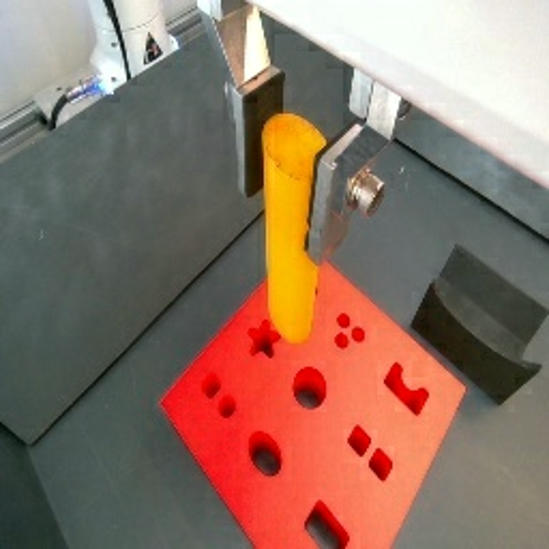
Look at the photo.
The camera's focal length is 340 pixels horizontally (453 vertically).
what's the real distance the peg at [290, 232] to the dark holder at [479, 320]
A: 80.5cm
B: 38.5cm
B
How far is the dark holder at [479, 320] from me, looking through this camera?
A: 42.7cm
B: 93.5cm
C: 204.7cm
A
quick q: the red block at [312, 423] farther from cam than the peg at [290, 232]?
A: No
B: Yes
B
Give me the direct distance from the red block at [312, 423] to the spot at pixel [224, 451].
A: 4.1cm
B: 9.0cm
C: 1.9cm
B
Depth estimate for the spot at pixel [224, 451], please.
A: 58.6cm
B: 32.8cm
B
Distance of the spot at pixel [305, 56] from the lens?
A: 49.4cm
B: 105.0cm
A
